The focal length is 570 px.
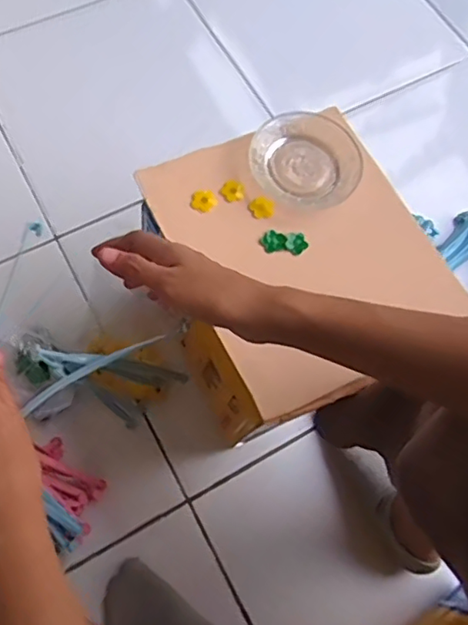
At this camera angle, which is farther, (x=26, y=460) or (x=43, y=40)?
(x=43, y=40)

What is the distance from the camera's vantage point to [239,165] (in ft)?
1.910

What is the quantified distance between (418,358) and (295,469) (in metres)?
0.409

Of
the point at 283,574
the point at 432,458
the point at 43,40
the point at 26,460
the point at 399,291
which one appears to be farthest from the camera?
the point at 43,40

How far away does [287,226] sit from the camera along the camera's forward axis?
0.569 m

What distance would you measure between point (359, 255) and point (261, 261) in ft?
0.311

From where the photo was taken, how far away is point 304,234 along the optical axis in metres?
0.569

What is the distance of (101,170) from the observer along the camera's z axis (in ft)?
3.485

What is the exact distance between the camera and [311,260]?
22.37 inches

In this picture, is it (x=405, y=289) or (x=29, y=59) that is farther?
(x=29, y=59)

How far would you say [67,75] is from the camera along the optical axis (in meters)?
0.951

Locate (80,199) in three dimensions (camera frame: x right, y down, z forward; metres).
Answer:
(-0.301, -0.222, 1.083)

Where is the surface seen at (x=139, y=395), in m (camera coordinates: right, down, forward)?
(-0.119, 0.101, 0.719)

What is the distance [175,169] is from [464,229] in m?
0.485

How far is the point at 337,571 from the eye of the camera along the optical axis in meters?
0.698

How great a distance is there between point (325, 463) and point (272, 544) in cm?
11.2

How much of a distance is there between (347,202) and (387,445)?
0.248 meters

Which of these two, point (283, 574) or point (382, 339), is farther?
point (283, 574)

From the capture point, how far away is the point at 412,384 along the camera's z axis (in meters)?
0.360

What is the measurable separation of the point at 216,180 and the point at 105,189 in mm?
564

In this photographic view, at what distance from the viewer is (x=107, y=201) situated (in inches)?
43.01

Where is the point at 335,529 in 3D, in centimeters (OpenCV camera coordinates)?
(11.6, 25.0, 71.0)

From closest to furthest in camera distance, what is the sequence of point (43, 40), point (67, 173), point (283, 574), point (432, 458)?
point (432, 458), point (283, 574), point (43, 40), point (67, 173)
